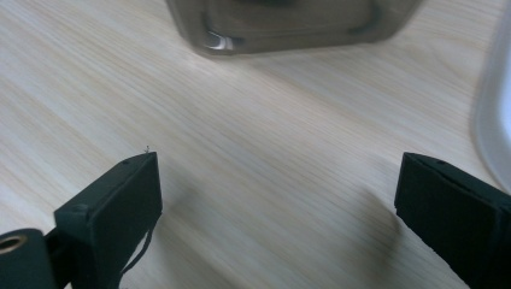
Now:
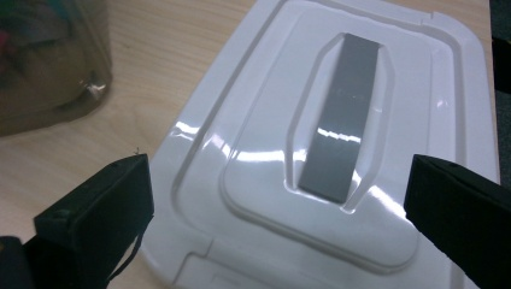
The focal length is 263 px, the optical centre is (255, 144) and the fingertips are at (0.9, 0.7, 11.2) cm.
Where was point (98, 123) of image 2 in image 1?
[394, 50]
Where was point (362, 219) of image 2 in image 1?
out of view
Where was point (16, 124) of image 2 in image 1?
[314, 40]
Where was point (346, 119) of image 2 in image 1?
out of view
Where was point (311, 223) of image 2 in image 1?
out of view
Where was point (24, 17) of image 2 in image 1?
out of view
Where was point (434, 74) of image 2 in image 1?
out of view
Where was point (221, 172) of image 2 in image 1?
out of view
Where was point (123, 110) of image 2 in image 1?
[416, 41]
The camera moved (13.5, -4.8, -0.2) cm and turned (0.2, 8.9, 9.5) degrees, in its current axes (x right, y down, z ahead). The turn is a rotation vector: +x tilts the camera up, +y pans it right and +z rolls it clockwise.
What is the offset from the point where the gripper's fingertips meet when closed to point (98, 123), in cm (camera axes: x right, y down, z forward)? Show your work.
Match in image 1: (394, 50)
Lens distortion: small
With the camera's turn undone = (394, 50) rotated by (-0.2, -8.9, -9.5) degrees = (330, 40)
Parallax in x = 330 - 98 = 232 px
Pixels from centre = 330 - 255 = 75 px
Depth = (focal length × move right - pixels from centre × move ahead) / parallax = (263 × 13.5 - 75 × (-0.2)) / 232 = (3550.5 - (-15)) / 232 = 3565.5 / 232 = 15.4 cm
Right of the camera = (x - centre x) × depth / focal length = (98 - 255) × 15.4 / 263 = -9.2 cm
Down from the camera = (y - centre y) × depth / focal length = (123 - 144) × 15.4 / 263 = -1.2 cm
From the fingertips = (right, down, depth) - fingertips = (-9.2, -1.2, 15.4) - (0.9, 0.7, 11.2) = (-10.1, -1.9, 4.2) cm
Would closing now pinch that exact spot? no
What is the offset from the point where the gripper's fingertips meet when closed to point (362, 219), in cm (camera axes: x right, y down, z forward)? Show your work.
Match in image 1: out of view, so can't triangulate
Depth by eye ≈ 12.8 cm
Right of the camera = (x - centre x) × depth / focal length = (362 - 255) × 12.8 / 263 = 5.2 cm
Down from the camera = (y - centre y) × depth / focal length = (219 - 144) × 12.8 / 263 = 3.7 cm
From the fingertips = (right, down, depth) - fingertips = (5.2, 3.7, 12.8) - (0.9, 0.7, 11.2) = (4.3, 3.0, 1.6) cm
Would closing now pinch that exact spot? no
